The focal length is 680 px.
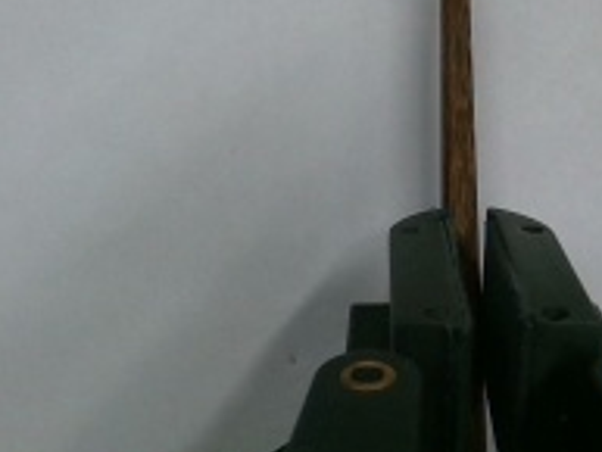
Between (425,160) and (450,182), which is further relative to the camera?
(425,160)

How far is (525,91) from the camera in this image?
134 mm

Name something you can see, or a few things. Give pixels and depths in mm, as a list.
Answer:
- thin brown chopstick (456, 38): 133 mm

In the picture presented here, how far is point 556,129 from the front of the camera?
5.15 inches

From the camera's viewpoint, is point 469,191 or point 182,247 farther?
point 182,247

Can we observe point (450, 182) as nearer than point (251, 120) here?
Yes

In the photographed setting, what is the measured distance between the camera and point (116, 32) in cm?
14.7

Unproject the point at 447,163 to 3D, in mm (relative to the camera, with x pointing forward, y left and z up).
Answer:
(112, -25, 11)

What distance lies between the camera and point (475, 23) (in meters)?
0.142

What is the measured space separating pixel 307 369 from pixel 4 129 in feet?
0.248

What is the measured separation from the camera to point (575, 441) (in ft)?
0.237

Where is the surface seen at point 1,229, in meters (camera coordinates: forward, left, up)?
(0.132, 0.053, -0.001)

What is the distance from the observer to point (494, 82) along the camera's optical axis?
0.136 m

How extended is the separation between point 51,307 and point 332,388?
72 mm

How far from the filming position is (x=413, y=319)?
3.00 inches

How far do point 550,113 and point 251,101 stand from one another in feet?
0.199

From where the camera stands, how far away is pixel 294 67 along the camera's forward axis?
14.1 cm

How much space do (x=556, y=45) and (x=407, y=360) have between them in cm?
9.5
